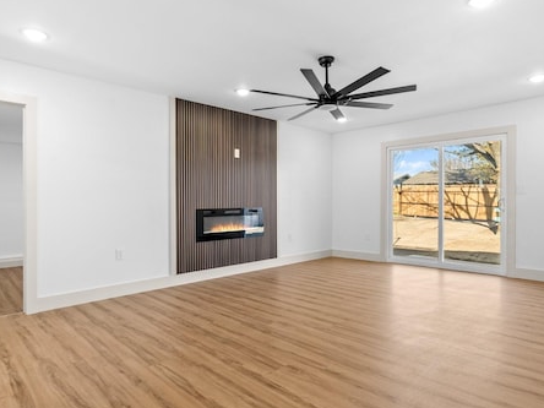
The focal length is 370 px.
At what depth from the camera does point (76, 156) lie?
4174 mm

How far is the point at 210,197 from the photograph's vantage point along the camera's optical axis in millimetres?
5551

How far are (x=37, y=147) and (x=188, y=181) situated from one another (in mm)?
1916

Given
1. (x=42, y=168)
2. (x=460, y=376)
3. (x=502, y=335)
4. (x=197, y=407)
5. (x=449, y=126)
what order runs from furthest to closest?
(x=449, y=126) > (x=42, y=168) > (x=502, y=335) > (x=460, y=376) > (x=197, y=407)

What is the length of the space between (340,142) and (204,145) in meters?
3.25

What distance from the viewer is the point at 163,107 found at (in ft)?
16.4

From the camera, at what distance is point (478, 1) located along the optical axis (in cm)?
271

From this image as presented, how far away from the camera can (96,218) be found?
434 centimetres

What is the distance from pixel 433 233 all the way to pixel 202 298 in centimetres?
421

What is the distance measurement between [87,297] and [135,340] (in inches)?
60.7

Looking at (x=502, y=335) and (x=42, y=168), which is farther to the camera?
(x=42, y=168)

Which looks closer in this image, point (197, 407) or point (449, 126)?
point (197, 407)

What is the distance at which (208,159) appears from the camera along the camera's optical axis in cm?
553

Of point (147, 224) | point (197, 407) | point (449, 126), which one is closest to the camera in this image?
point (197, 407)

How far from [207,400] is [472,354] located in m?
1.94

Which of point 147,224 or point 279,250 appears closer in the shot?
point 147,224

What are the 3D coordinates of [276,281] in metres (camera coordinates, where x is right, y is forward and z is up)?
(0.06, 5.34, -1.12)

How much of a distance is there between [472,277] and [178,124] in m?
4.80

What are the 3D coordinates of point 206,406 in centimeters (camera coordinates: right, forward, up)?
(-37, 203, -112)

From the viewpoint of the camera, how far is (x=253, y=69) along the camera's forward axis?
404cm

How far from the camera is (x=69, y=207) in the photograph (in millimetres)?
4110

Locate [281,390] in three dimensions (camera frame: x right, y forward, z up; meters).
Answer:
(0.05, 2.21, -1.11)

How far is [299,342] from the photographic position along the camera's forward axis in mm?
2965
